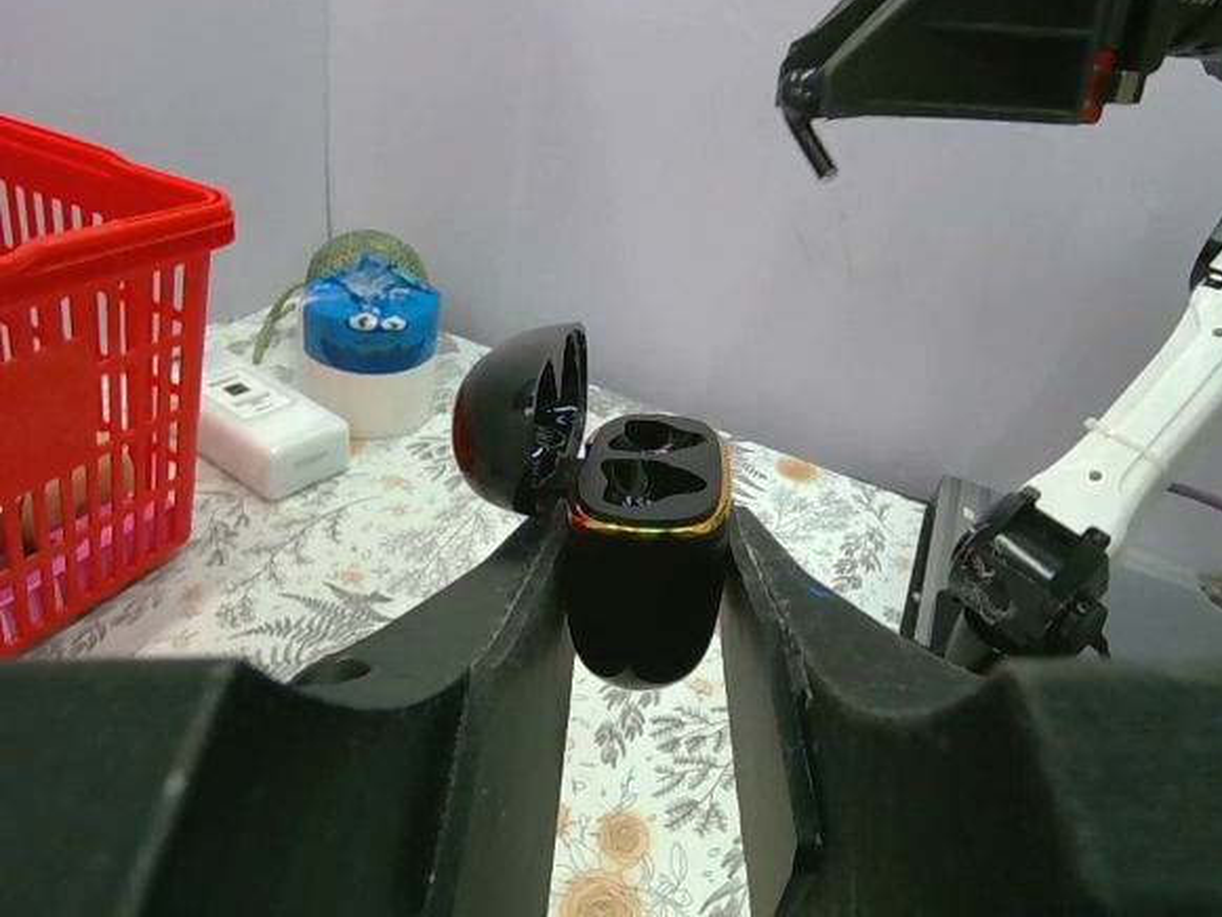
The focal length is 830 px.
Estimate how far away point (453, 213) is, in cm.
90.2
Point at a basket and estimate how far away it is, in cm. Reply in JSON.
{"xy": [110, 238], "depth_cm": 38.5}
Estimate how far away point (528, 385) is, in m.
0.11
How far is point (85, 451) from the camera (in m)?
0.43
